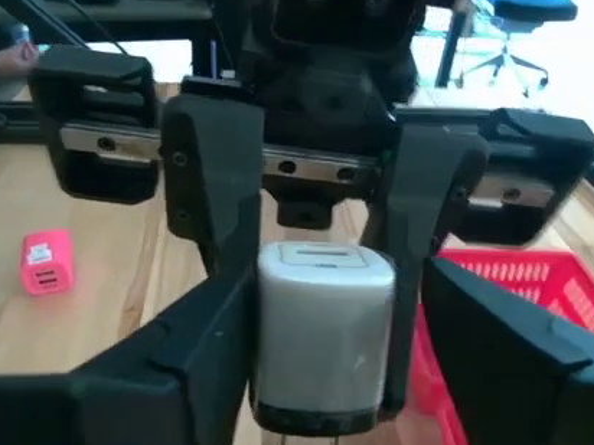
<question>State the distance between the gripper fingertips and the basket located at (544,274). A rough figure will do. Use a full sentence.</question>
<answer>Distance from the claw tips to the basket located at (544,274) is estimated at 330 millimeters.</answer>
<question>Should the jaws be shifted right to match up with the red-pink plug block located at (48,265)? True or false?</question>
<answer>false</answer>
<question>What is the depth value of the red-pink plug block located at (48,265)? A rough figure will do. Use a full sentence.</question>
<answer>Seen from the camera, the red-pink plug block located at (48,265) lies at a depth of 357 millimeters.</answer>
